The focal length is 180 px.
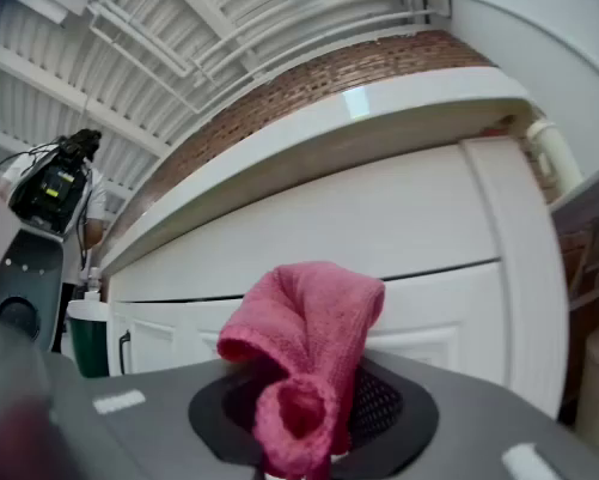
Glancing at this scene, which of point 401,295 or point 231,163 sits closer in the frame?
point 401,295

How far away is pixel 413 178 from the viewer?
109 millimetres

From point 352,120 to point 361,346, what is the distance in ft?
0.44

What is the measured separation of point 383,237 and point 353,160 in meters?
0.07

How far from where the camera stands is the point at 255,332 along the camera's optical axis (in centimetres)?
7.7

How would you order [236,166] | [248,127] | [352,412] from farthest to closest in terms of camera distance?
[248,127] → [236,166] → [352,412]

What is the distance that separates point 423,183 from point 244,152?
0.14 m

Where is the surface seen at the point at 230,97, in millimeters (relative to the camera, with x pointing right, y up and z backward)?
(-845, 1684, -1810)

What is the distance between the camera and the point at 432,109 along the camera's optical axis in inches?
3.34

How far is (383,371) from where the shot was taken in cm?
6.1

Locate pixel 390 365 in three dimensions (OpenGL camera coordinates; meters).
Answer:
(0.040, -0.057, -0.065)

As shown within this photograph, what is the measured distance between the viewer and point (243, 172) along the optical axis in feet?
0.47

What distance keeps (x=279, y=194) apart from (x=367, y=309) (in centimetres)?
12.3

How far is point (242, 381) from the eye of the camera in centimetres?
6.0

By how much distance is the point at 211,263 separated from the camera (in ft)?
0.61

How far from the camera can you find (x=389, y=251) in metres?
0.10

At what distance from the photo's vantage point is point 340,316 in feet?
0.28

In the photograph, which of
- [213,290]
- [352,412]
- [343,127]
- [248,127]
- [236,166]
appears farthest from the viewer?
[248,127]

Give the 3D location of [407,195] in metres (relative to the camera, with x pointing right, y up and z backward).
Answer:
(0.071, 0.031, -0.108)

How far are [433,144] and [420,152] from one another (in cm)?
1.4

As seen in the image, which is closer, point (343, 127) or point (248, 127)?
point (343, 127)

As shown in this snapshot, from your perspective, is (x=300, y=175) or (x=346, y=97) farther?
(x=300, y=175)

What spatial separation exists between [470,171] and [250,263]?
0.19m
